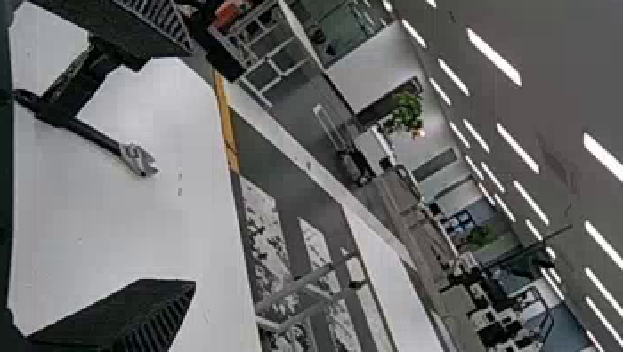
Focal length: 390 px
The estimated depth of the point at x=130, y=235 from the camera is 0.49 m.
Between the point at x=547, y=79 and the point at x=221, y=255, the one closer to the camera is the point at x=221, y=255.
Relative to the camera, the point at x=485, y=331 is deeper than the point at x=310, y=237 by 4.71 m.
